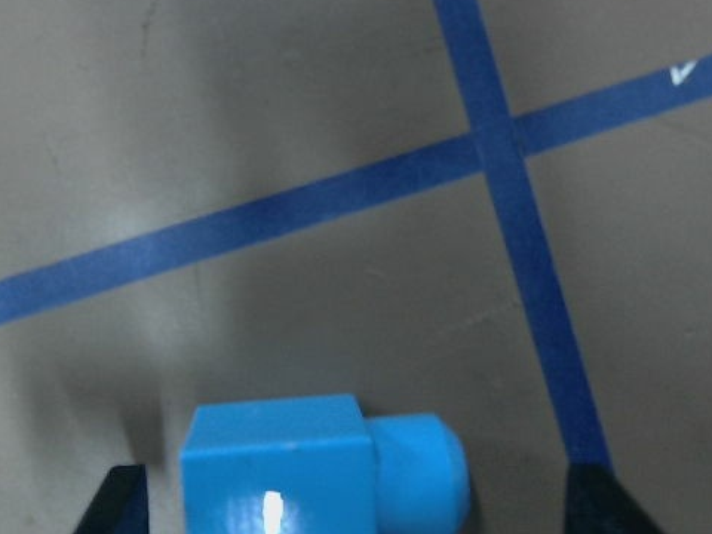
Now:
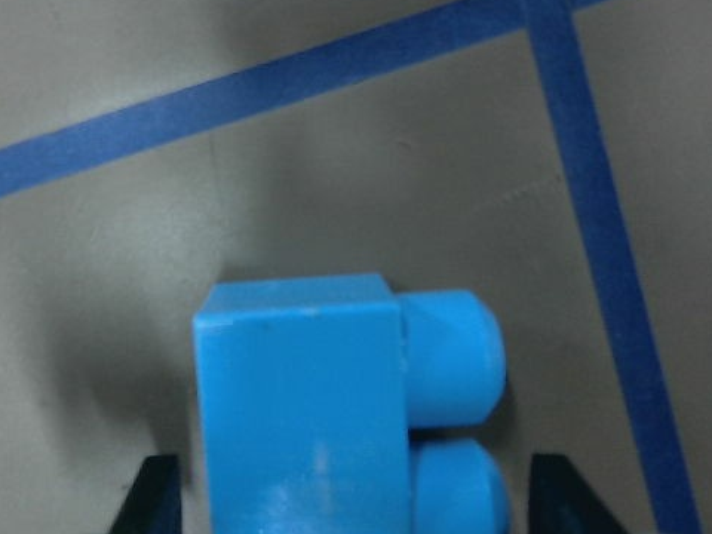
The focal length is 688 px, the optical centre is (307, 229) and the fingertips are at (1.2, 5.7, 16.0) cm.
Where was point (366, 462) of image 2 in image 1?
out of view
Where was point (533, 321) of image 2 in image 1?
[496, 436]
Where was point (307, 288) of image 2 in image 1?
[286, 414]
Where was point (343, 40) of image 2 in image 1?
[318, 183]
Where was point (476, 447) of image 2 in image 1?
out of view
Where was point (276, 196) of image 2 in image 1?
[257, 323]
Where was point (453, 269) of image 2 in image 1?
[420, 388]
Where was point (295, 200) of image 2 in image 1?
[275, 327]
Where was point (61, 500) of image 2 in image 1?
out of view
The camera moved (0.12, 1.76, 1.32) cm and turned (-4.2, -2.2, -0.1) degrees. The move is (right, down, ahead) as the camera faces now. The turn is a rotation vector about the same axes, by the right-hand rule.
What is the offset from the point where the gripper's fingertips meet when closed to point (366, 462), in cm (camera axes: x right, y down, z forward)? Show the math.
In image 1: out of view, so can't triangulate
Depth ≈ 12.7 cm
Right of the camera = (x − centre x) × depth ÷ focal length = (366 − 307) × 12.7 ÷ 688 = 1.1 cm
Down from the camera = (y − centre y) × depth ÷ focal length = (462 − 229) × 12.7 ÷ 688 = 4.3 cm
From the fingertips = (right, down, depth) − fingertips = (1.1, 4.3, 12.7) − (1.2, 5.7, 16.0) = (-0.1, -1.4, -3.3) cm
Between the fingers? no
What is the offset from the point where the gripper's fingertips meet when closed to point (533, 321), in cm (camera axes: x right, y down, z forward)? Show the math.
In image 1: (496, 436)
Lens distortion: small
With the camera's turn undone = (496, 436) rotated by (4.2, 2.2, 0.1) degrees = (520, 384)
Parallax in y = 384 − 321 = 63 px
Pixels from centre = 384 − 229 = 155 px
Depth = (focal length × move down − pixels from centre × move ahead) ÷ parallax = (688 × 1.76 − 155 × 1.32) ÷ 63 = (1210.88 − 204.6) ÷ 63 = 1006.28 ÷ 63 = 16.0 cm
Right of the camera = (x − centre x) × depth ÷ focal length = (533 − 307) × 16.0 ÷ 688 = 5.3 cm
Down from the camera = (y − centre y) × depth ÷ focal length = (321 − 229) × 16.0 ÷ 688 = 2.1 cm
From the fingertips = (right, down, depth) − fingertips = (5.3, 2.1, 16.0) − (1.2, 5.7, 16.0) = (4.1, -3.6, 0.0) cm
Between the fingers? no
